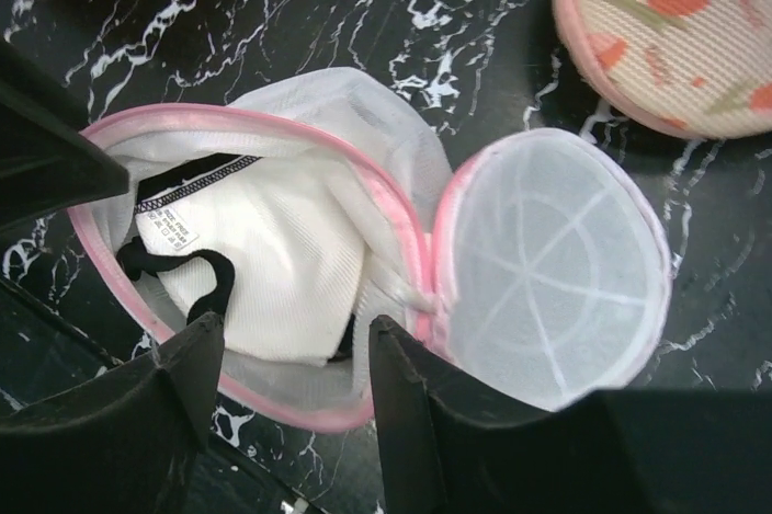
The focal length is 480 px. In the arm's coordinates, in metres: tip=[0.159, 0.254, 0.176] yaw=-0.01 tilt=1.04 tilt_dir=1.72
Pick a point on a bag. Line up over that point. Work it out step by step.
Bag: pixel (492, 243)
Where the gripper would land: (341, 328)
Gap right in the picture: about 0.073 m
Gap up in the picture: about 0.045 m
Picture right, in the arm's axes = (cos(yaw), sin(yaw)) = (cos(-0.01), sin(-0.01)) = (1.000, -0.010)
Picture up, in the arm's axes = (-sin(yaw), cos(yaw)) = (0.010, 1.000)
Move = gap right * picture right + gap up * picture up = 0.073 * (1.000, -0.010) + 0.045 * (0.010, 1.000) = (0.073, 0.044) m
New position = tip + move = (0.159, 0.254) + (0.073, 0.044) = (0.232, 0.298) m
Distance to move = sqrt(0.073^2 + 0.044^2) = 0.085 m
Lined up before the move (within 0.02 m)? 0.085 >= 0.02, so no
